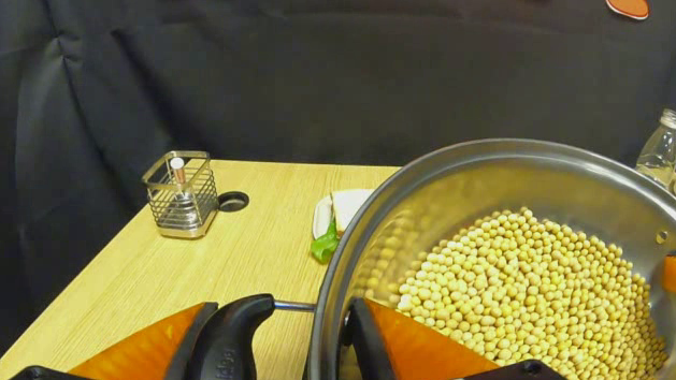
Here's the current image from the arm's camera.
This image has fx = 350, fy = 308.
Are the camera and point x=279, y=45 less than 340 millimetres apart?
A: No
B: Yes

A

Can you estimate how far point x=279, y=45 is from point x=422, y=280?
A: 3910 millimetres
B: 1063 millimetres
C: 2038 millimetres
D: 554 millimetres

D

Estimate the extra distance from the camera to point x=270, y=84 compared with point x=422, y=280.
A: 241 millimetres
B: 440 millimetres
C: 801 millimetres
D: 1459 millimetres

B

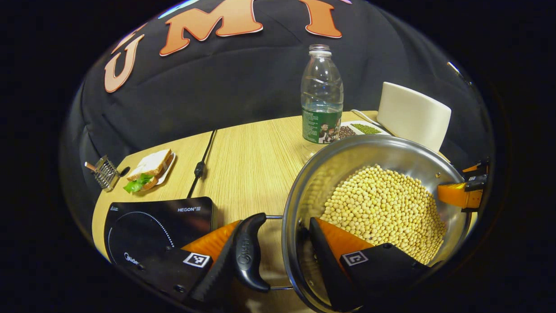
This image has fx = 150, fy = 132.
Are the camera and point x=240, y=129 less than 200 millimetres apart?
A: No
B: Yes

A

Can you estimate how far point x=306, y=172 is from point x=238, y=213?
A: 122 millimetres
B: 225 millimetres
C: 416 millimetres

A

